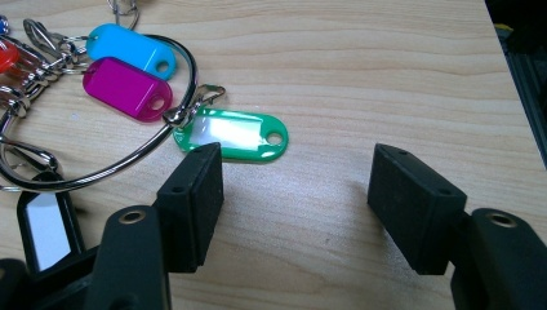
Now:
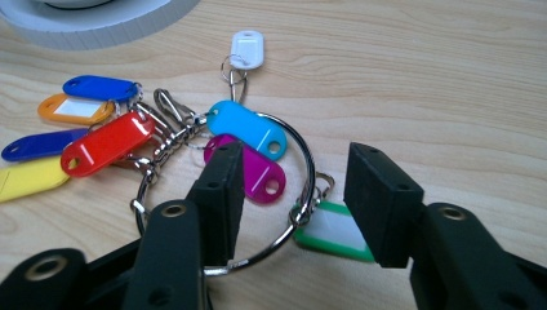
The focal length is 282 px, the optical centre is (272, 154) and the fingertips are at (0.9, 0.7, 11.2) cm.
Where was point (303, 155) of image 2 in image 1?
[190, 68]
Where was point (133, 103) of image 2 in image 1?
out of view
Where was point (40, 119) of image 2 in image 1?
out of view
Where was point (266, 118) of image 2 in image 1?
[154, 39]
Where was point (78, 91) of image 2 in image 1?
out of view
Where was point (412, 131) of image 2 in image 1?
[311, 41]
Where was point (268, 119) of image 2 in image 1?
[155, 38]
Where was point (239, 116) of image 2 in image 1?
[122, 39]
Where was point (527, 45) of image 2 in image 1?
out of view
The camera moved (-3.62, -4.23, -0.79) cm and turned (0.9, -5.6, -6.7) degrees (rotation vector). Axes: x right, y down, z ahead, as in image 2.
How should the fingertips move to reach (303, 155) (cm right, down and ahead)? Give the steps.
Match in image 1: (190, 68)
Lens distortion: small
Corrected for the turn = (190, 68) rotated by (-0.9, 5.6, 6.7) degrees = (229, 67)
Disparity in y = 67 - 155 = -88 px
Pixels from centre = 67 - 154 = -87 px
Depth = (focal length · move down - pixels from centre · move ahead) / disparity = (282 · (-4.23) - (-87) · (-0.79)) / (-88) = (-1192.86 - 68.73) / (-88) = -1261.59 / (-88) = 14.3 cm
Right of the camera = (x - centre x) · depth / focal length = (303 - 272) · 14.3 / 282 = 1.6 cm
Down from the camera = (y - centre y) · depth / focal length = (155 - 154) · 14.3 / 282 = 0.1 cm
From the fingertips = (right, down, depth) - fingertips = (1.6, 0.1, 14.3) - (0.9, 0.7, 11.2) = (0.7, -0.6, 3.1) cm
Between the fingers? no
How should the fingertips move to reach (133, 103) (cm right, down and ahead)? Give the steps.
Match in image 1: out of view, so can't triangulate
Depth by eye ≈ 16.2 cm
Right of the camera = (x - centre x) · depth / focal length = (133 - 272) · 16.2 / 282 = -8.0 cm
Down from the camera = (y - centre y) · depth / focal length = (103 - 154) · 16.2 / 282 = -2.9 cm
From the fingertips = (right, down, depth) - fingertips = (-8.0, -2.9, 16.2) - (0.9, 0.7, 11.2) = (-8.9, -3.6, 5.0) cm
Between the fingers? no
